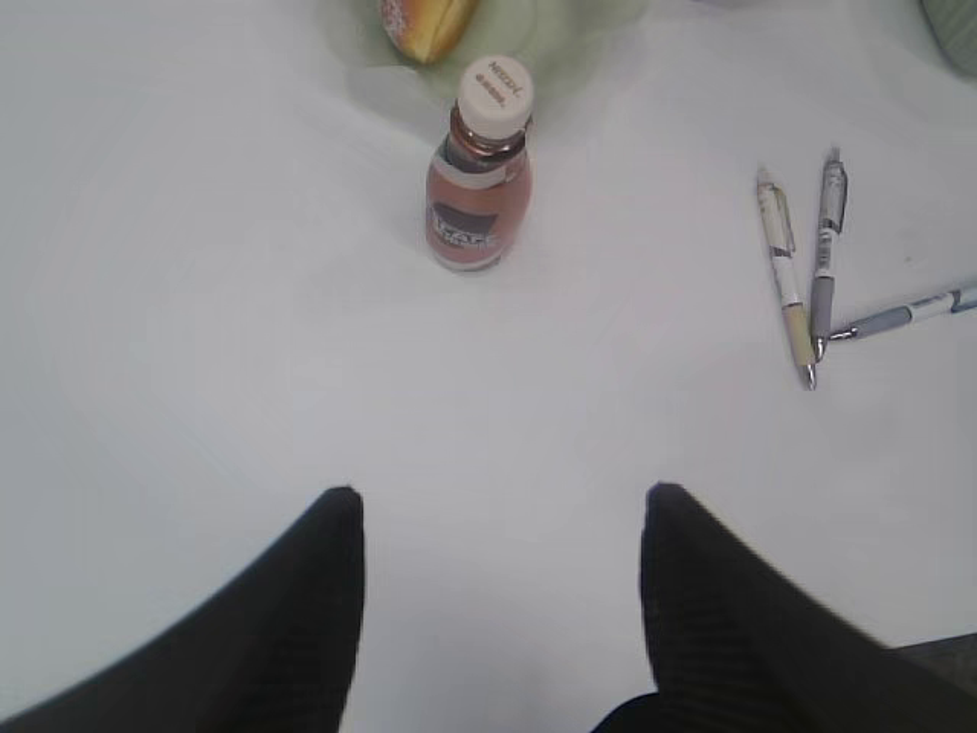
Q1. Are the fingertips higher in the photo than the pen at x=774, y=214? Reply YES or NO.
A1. NO

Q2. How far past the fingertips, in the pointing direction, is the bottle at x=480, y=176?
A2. 10.4 inches

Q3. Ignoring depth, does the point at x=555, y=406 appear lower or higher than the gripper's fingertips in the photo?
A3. higher

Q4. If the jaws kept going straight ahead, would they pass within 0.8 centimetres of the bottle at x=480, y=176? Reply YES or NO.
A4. NO

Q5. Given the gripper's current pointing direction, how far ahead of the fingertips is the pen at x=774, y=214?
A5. 15.5 inches

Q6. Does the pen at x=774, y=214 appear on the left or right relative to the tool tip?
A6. right

